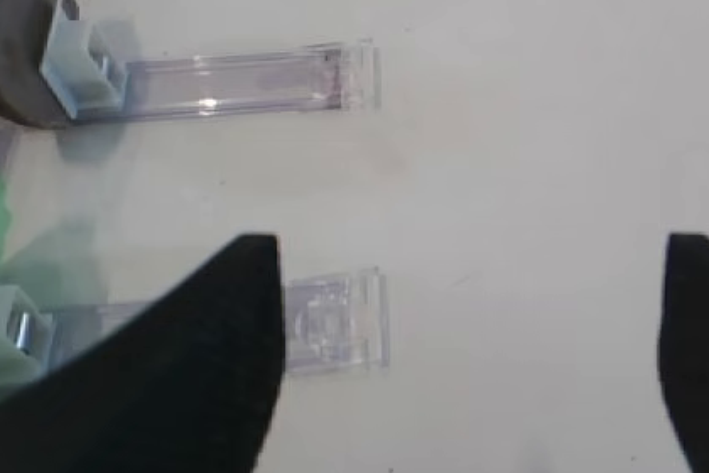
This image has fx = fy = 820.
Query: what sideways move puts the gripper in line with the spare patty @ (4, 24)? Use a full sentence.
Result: The lateral offset of the spare patty @ (4, 24) from the gripper fingertips is 18.3 centimeters to the left.
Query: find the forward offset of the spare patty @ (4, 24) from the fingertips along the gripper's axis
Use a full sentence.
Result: To be level with the spare patty @ (4, 24), the gripper must still advance 21.3 centimeters.
